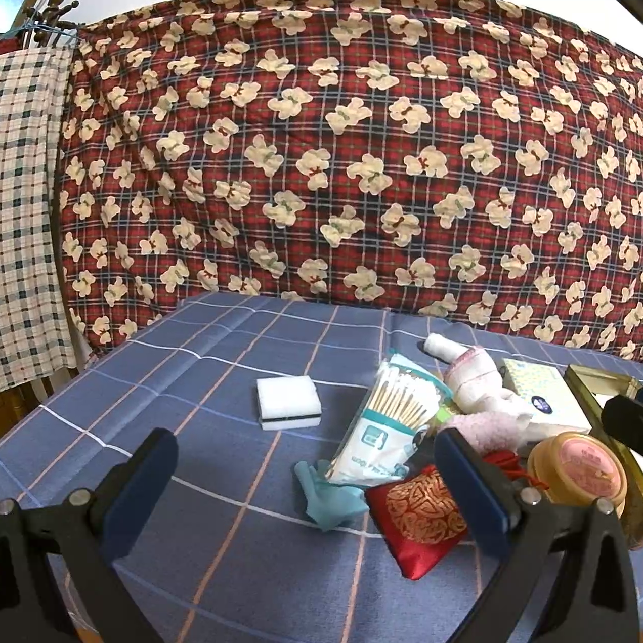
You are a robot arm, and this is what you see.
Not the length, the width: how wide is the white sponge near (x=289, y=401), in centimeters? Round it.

6 centimeters

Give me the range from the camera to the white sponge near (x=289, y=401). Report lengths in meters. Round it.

0.29 meters

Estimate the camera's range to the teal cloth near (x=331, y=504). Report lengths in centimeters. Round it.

19 centimeters

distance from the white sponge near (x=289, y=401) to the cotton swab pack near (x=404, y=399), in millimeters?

110 millimeters

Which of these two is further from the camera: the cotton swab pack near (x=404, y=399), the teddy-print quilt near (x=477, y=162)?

the teddy-print quilt

